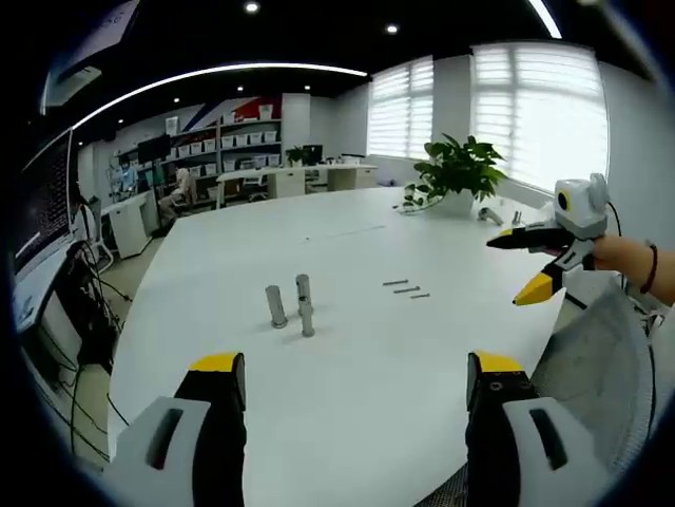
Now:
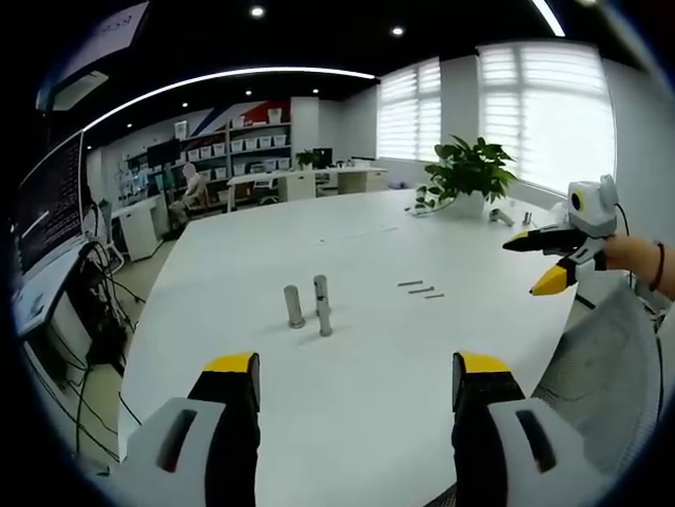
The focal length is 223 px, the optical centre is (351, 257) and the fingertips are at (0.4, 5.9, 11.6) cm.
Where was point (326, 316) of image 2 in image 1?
[309, 316]
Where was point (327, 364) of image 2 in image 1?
[310, 365]
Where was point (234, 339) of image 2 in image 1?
[219, 338]
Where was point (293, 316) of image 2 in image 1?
[276, 316]
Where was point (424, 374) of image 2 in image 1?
[411, 376]
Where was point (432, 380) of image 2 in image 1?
[420, 382]
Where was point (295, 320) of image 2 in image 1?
[278, 320]
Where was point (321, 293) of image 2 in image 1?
[303, 292]
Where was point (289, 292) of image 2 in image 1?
[271, 291]
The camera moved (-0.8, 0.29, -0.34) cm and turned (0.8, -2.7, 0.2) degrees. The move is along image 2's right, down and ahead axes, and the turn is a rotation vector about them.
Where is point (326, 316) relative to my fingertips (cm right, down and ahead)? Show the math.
In image 1: (309, 316)
Lens distortion: small
Without the rotation = (309, 316) rotated by (-0.8, 2.7, -0.2) degrees = (320, 319)
Parallax in x = 320 - 326 = -6 px, too small to triangulate
Depth by eye ~ 30.7 cm
Right of the camera ~ -3.5 cm
Down from the camera ~ 8.3 cm
From the fingertips = (right, down, depth) - fingertips = (-3.5, 8.3, 30.7) - (0.4, 5.9, 11.6) = (-3.9, 2.4, 19.1) cm
Would closing now pinch that exact spot? no
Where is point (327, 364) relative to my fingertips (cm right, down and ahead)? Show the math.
In image 1: (310, 365)
Lens distortion: small
Without the rotation = (310, 365) rotated by (-0.8, 2.7, -0.2) degrees = (321, 368)
Parallax in x = 321 - 327 = -6 px, too small to triangulate
Depth by eye ~ 25.7 cm
Right of the camera ~ -3.1 cm
Down from the camera ~ 13.5 cm
From the fingertips = (right, down, depth) - fingertips = (-3.1, 13.5, 25.7) - (0.4, 5.9, 11.6) = (-3.5, 7.6, 14.1) cm
Would closing now pinch that exact spot? no
